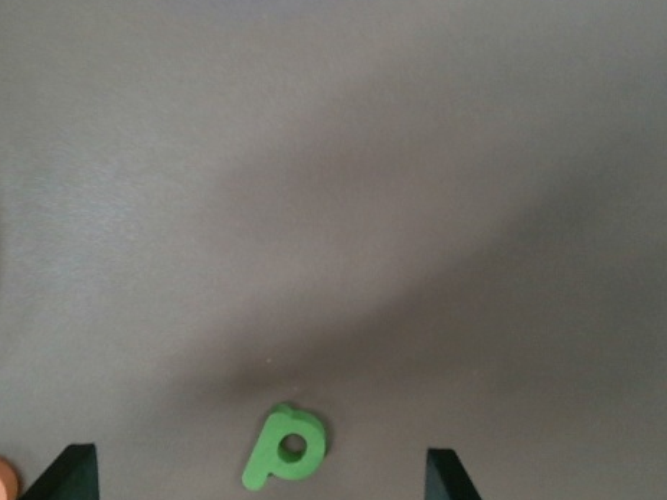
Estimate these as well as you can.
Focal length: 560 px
<question>From the tips of the fingers, how far is it to the dark green letter at <284, 443>?</question>
<answer>Approximately 4.4 centimetres.</answer>
